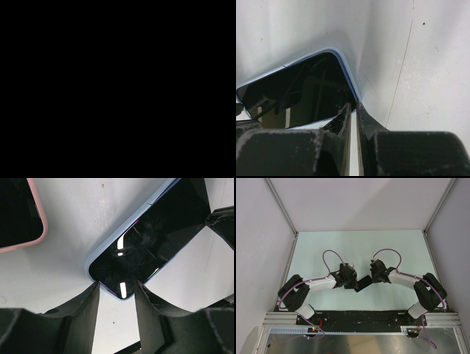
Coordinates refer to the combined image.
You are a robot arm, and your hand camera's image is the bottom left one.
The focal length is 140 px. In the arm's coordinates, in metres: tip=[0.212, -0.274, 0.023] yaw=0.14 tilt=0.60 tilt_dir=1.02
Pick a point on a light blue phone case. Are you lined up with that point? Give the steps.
Light blue phone case: at (109, 240)
Spot straight below the gripper: (112, 278)
Error right in the picture ≈ -0.001 m
Error up in the picture ≈ 0.043 m
Picture right, in the arm's axes = (cos(yaw), sin(yaw)) = (cos(0.14), sin(0.14)) = (0.990, 0.140)
Picture up, in the arm's axes = (-sin(yaw), cos(yaw)) = (-0.140, 0.990)
Move = error right · picture right + error up · picture up = -0.001 · (0.990, 0.140) + 0.043 · (-0.140, 0.990) = (-0.007, 0.042) m
Goal = tip + move = (0.212, -0.274) + (-0.007, 0.042) = (0.205, -0.232) m
Length of the move = √((-0.007)² + 0.042²) = 0.043 m
Lined up (within 0.02 m)? 0.043 ≥ 0.02, so no
